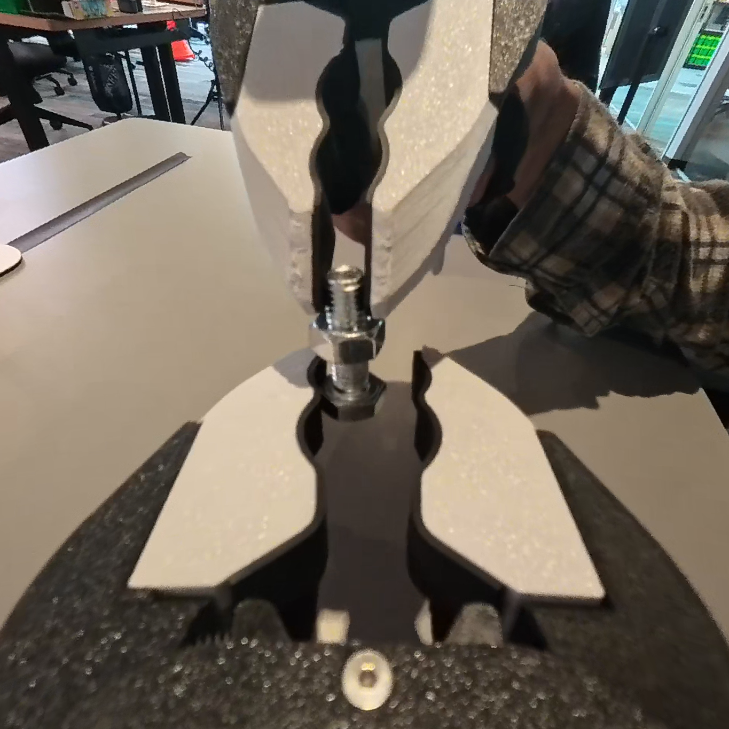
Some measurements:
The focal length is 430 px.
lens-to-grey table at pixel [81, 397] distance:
27.0 cm.
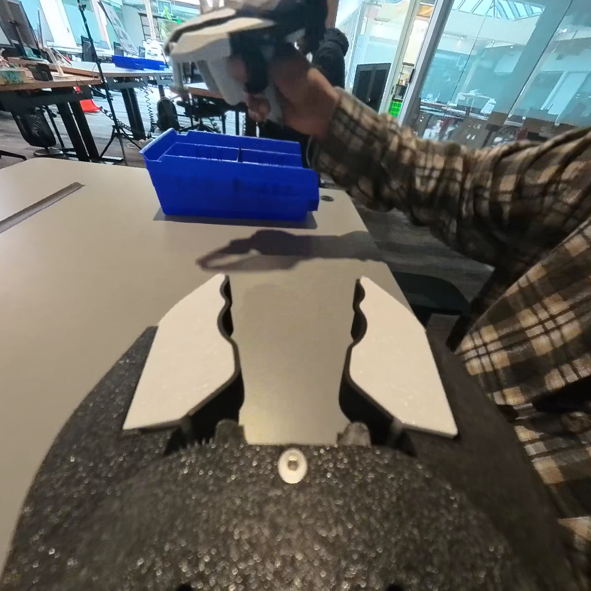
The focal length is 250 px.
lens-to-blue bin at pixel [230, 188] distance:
42.7 cm.
